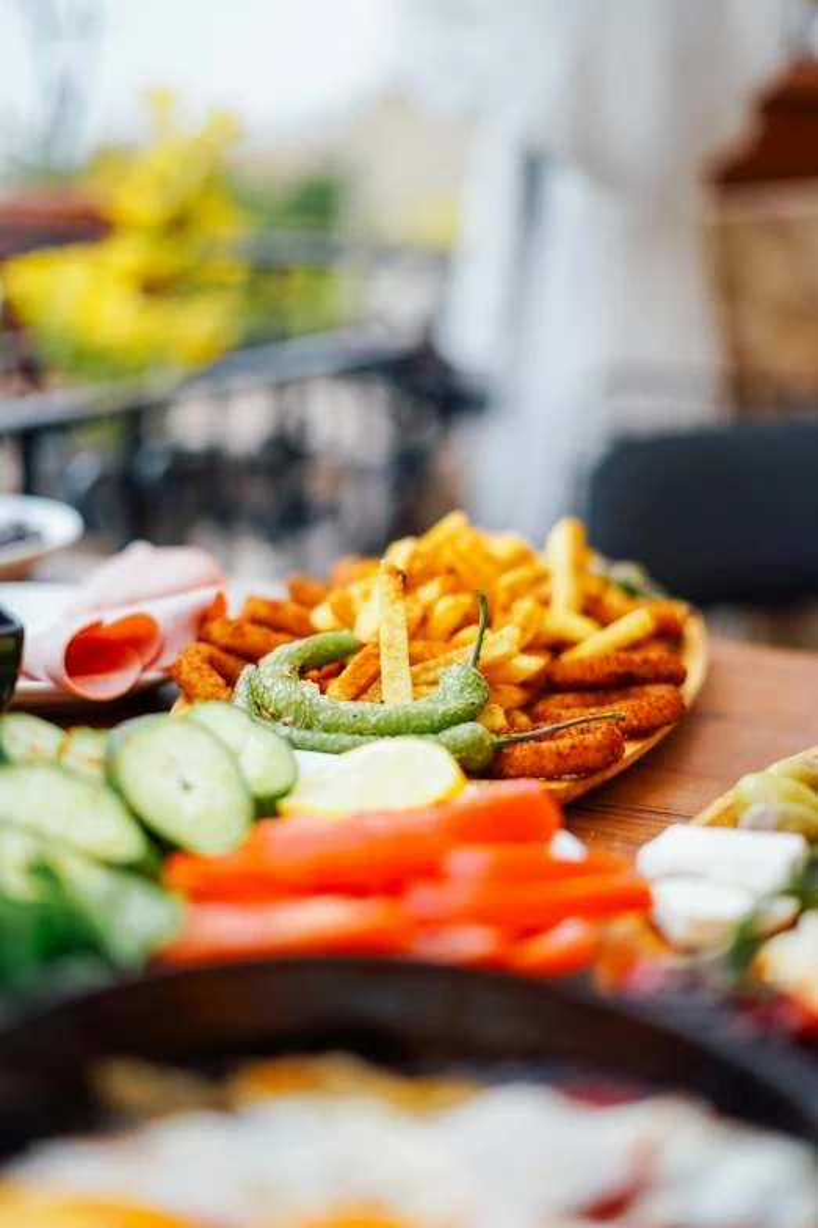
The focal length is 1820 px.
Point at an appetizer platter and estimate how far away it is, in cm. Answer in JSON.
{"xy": [464, 657], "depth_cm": 91.1}
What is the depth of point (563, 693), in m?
0.950
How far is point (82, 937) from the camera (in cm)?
62.5
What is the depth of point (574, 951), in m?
0.641
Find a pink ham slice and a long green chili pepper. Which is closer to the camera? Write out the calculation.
Pink ham slice: pixel (127, 620), depth ≈ 97.5 cm
Long green chili pepper: pixel (453, 737), depth ≈ 83.1 cm
Comparison: 83.1 < 97.5
Closer to the camera: long green chili pepper
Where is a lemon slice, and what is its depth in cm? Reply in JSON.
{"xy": [380, 780], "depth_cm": 76.9}
